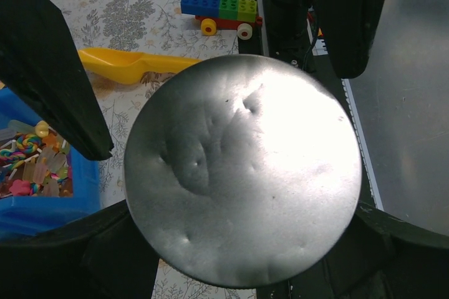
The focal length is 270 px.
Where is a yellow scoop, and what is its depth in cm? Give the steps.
Location: (121, 65)
Edge pixels: (136, 82), (139, 52)
Size in pixels = sqrt((139 - 136)^2 + (82 - 52)^2) = 30 px
True size: about 4.7 cm
Depth = focal length * true size / size in pixels = 270 * 4.7 / 30 = 42.3 cm
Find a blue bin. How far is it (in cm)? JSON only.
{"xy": [26, 215], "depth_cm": 27.8}
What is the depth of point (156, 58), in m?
0.413
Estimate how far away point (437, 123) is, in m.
0.386
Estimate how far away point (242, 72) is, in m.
0.099
